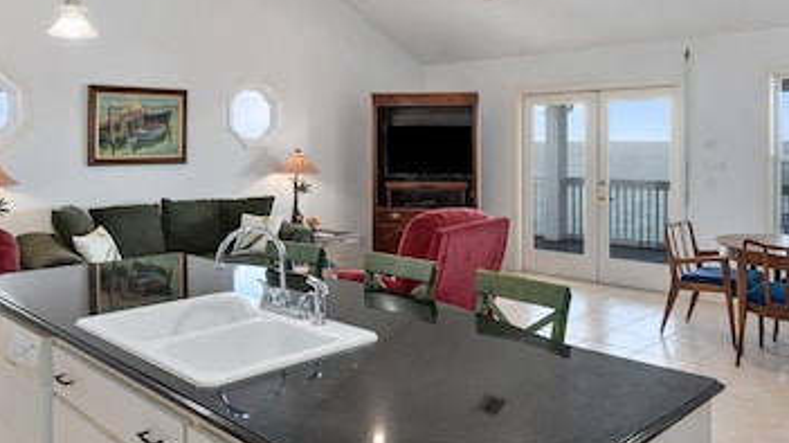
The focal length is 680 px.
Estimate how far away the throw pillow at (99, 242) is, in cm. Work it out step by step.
Edges: (76, 252), (112, 237)
Actual size ≈ 29.3 cm
Size in pixels = √((112 - 76)² + (252 - 237)²) = 39 px
Distance from the camera = focal length × actual size / size in pixels = 680 × 29.3 / 39 = 510.9 cm
